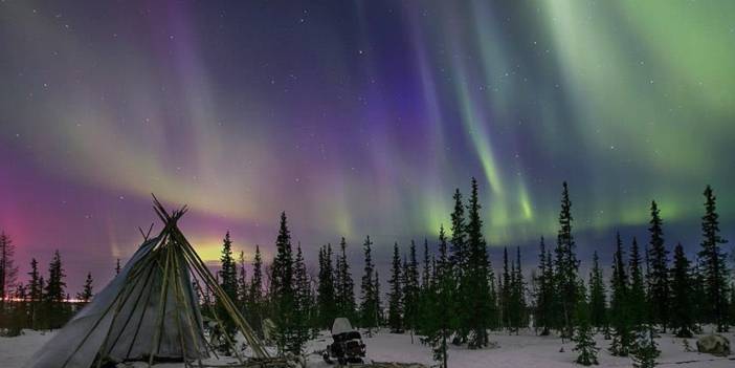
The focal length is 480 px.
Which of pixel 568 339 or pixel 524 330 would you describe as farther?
pixel 524 330

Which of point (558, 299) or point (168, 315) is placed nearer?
point (168, 315)

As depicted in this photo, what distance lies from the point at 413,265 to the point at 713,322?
3768cm

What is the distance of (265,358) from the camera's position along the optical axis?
12.6 metres

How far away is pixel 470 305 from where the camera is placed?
35625 mm

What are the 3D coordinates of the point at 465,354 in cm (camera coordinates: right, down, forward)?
(634, 1105, 3088)

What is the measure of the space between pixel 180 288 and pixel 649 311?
3003cm

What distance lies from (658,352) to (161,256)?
27345mm

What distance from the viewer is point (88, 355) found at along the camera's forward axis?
36.2ft

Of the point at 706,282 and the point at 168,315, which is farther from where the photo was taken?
the point at 706,282

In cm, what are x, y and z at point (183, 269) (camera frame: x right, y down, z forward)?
(-548, 256, 1423)

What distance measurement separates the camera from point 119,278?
1302 cm

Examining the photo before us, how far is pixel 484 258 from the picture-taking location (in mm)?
41312

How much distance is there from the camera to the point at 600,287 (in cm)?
5088

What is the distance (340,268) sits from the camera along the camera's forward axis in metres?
64.9

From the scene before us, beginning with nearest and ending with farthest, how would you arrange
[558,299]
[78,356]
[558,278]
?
[78,356], [558,278], [558,299]

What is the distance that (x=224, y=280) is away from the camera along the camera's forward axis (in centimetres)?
4144

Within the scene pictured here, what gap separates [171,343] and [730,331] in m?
47.1

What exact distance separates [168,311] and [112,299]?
5.10ft

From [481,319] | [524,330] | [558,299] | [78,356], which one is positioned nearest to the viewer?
[78,356]

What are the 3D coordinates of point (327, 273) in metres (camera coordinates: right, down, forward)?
(-4.91, 10.85, 58.12)

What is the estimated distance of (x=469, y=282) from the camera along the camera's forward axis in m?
37.1

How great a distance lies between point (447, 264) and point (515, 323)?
69.8ft
